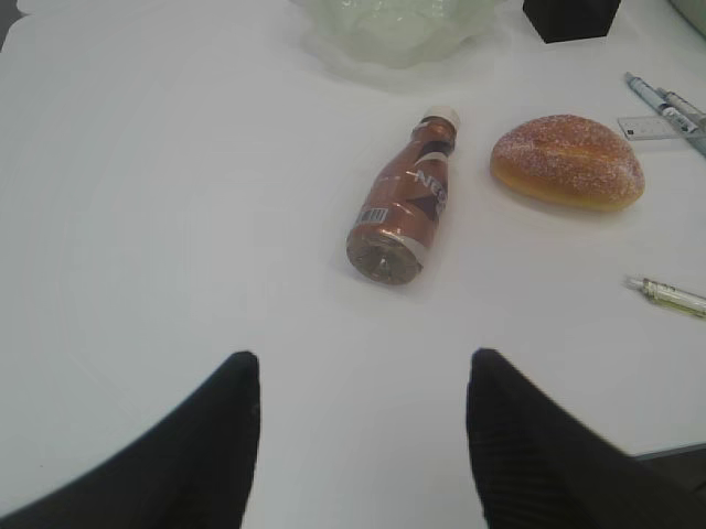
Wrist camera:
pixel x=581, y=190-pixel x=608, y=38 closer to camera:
pixel x=581, y=190
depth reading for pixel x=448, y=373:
36.2 centimeters
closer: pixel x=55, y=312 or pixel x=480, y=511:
pixel x=480, y=511
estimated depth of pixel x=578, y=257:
42.0 centimeters
